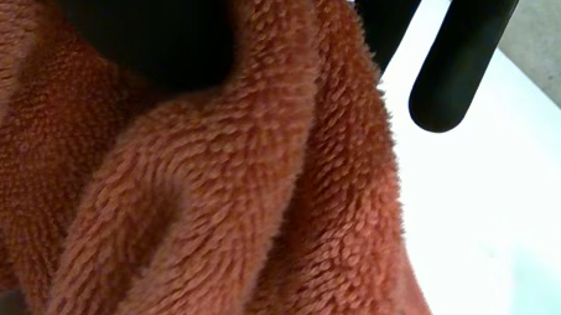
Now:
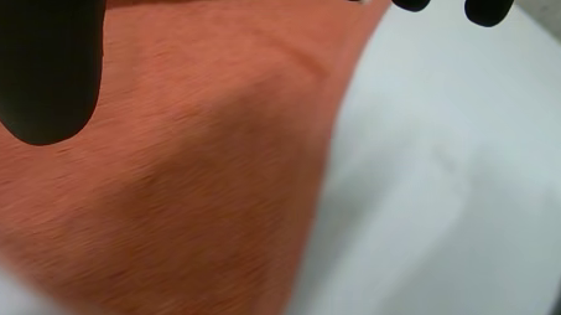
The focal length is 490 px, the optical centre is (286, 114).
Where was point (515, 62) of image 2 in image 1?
[531, 136]
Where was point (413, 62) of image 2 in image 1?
[447, 139]
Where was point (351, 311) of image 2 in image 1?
out of view
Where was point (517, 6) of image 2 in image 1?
[523, 74]
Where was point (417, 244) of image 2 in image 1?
out of view
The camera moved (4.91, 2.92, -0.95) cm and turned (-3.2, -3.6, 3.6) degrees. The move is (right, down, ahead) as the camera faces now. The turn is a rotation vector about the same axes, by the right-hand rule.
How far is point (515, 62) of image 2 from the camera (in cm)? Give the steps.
In image 1: (531, 136)
Lens distortion: small
Corrected for the turn = (531, 136) rotated by (3.2, 3.6, -3.6) degrees = (571, 92)
Disparity in x = 571 − 515 = 56 px
Pixels from centre = 571 − 286 = 285 px
Depth = (focal length × move right − pixels from centre × move ahead) ÷ disparity = (490 × 4.91 − 285 × (-0.95)) ÷ 56 = (2405.9 − (-270.75)) ÷ 56 = 2676.65 ÷ 56 = 47.8 cm
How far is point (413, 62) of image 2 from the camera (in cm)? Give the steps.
In image 1: (447, 139)
Lens distortion: small
Corrected for the turn = (447, 139) rotated by (3.2, 3.6, -3.6) degrees = (482, 101)
Disparity in x = 482 − 413 = 69 px
Pixels from centre = 482 − 286 = 196 px
Depth = (focal length × move right − pixels from centre × move ahead) ÷ disparity = (490 × 4.91 − 196 × (-0.95)) ÷ 69 = (2405.9 − (-186.2)) ÷ 69 = 2592.1 ÷ 69 = 37.6 cm
